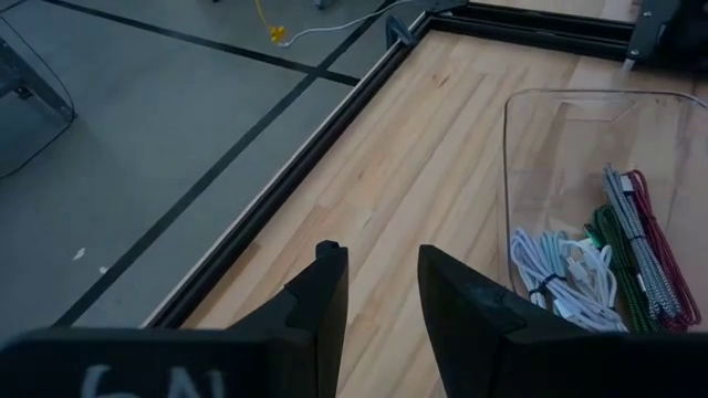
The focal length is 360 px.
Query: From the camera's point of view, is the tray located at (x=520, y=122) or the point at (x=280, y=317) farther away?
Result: the tray located at (x=520, y=122)
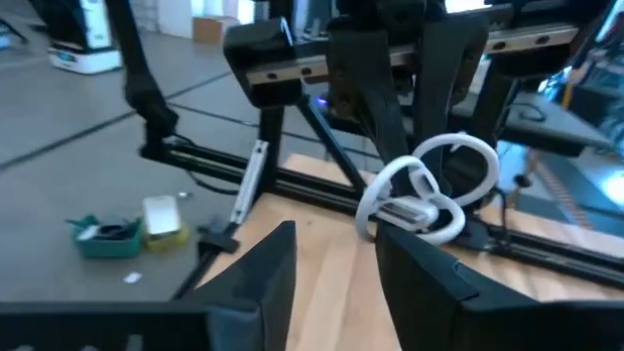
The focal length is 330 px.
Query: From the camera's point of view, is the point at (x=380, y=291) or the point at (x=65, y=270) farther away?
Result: the point at (x=65, y=270)
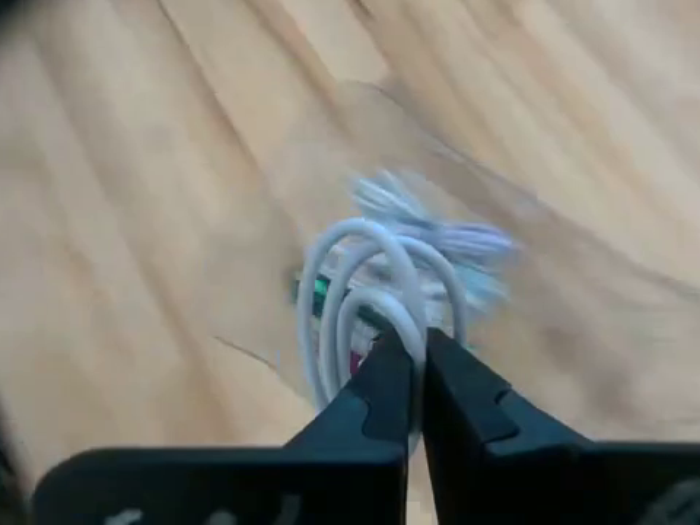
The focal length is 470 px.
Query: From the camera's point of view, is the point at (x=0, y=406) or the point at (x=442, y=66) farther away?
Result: the point at (x=0, y=406)
